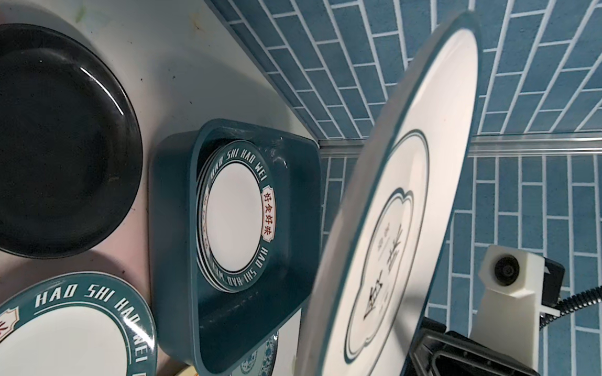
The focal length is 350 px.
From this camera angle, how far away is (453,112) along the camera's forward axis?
0.486 ft

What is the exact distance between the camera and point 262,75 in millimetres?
564

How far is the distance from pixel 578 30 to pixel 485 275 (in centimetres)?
37.0

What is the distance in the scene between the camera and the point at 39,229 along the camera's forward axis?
0.243 metres

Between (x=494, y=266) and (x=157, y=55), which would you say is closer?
(x=494, y=266)

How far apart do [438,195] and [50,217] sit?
261 millimetres

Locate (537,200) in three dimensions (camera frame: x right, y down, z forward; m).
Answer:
(0.469, 0.026, 0.710)

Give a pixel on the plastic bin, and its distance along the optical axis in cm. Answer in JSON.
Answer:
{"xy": [173, 217], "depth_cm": 31.7}

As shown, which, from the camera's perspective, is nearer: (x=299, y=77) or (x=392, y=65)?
(x=392, y=65)

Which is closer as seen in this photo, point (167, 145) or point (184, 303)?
point (184, 303)

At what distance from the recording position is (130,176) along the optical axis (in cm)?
31.0

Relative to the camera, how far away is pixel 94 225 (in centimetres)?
27.9

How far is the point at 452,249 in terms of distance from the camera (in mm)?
741

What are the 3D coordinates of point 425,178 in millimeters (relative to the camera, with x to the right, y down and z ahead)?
(53, -3, 151)

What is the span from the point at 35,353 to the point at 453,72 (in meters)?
0.314

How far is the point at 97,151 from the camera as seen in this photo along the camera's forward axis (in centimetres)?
28.7

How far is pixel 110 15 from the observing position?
1.018 feet

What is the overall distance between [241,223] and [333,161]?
0.451 meters
